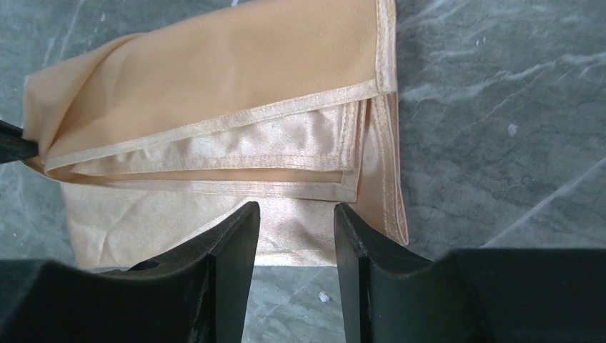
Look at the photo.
[request] Say the depth of the spot at pixel (146, 122).
Options: 7.9 inches | 15.6 inches | 2.0 inches | 4.0 inches
[reply] 7.9 inches
[request] The spot at pixel (561, 154) vs the spot at pixel (547, 320): is the first one nearer the camera?
Options: No | Yes
[reply] No
[request] Checking: how far is the spot at pixel (509, 58) from the spot at pixel (146, 122)?
Options: 3.8 inches | 1.8 inches | 8.1 inches
[reply] 8.1 inches
[request] What distance is the spot at pixel (51, 57) from the camera at?
Options: 17.8 inches | 4.8 inches | 34.4 inches | 9.3 inches
[reply] 9.3 inches
[request] How much distance lies between the spot at pixel (51, 57) and the spot at pixel (547, 320), point to point?
Options: 22.9 inches | 6.8 inches | 12.5 inches
[reply] 12.5 inches
[request] What distance separates the spot at pixel (67, 21) from the camera?
Options: 5.4 inches | 8.9 inches
[reply] 8.9 inches
[request] Please determine whether the spot at pixel (80, 153) is closer to the camera than the spot at pixel (509, 58).
Options: Yes | No
[reply] No
